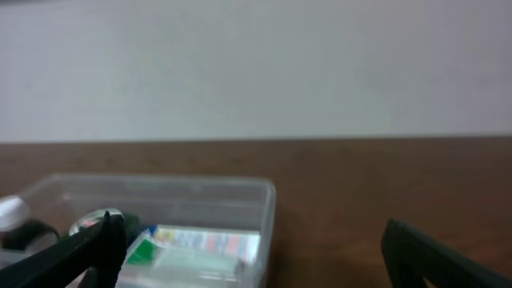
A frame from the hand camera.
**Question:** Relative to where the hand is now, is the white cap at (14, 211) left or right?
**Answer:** left

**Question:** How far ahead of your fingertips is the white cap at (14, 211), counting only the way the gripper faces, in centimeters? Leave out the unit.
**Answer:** 14.3

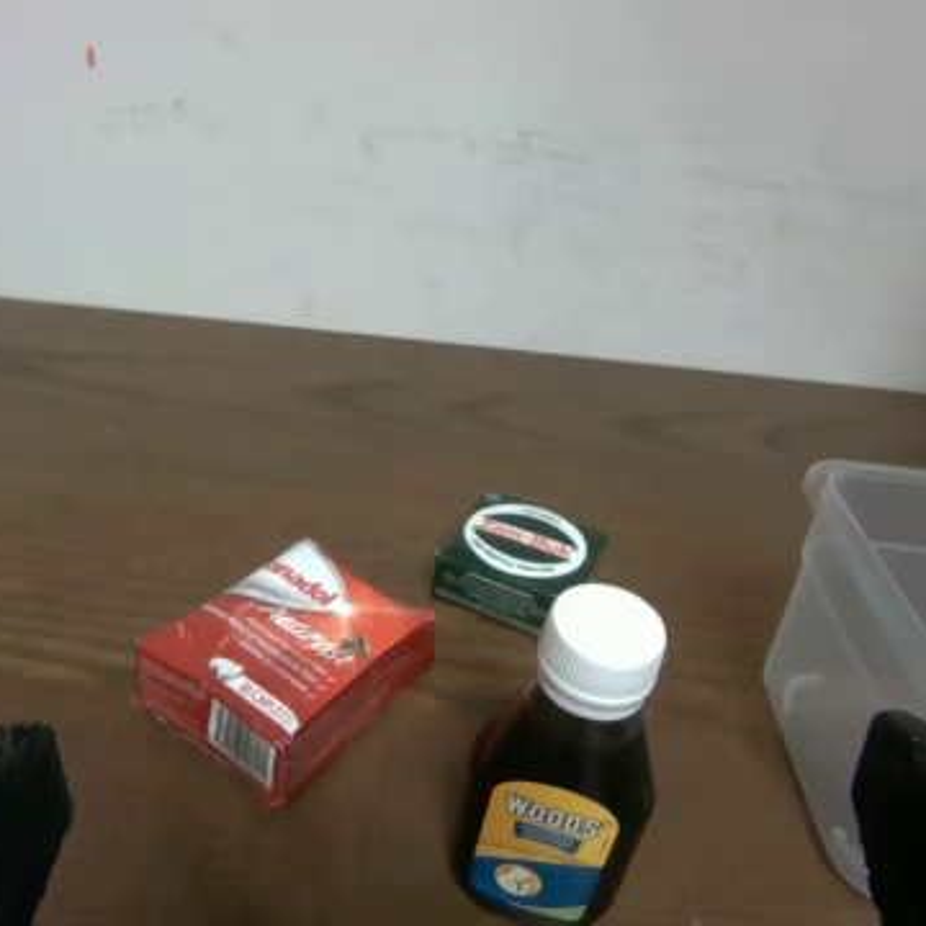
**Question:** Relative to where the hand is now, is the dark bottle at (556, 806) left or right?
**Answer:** right

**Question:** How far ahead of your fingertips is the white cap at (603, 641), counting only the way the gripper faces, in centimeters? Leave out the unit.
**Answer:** 9.3

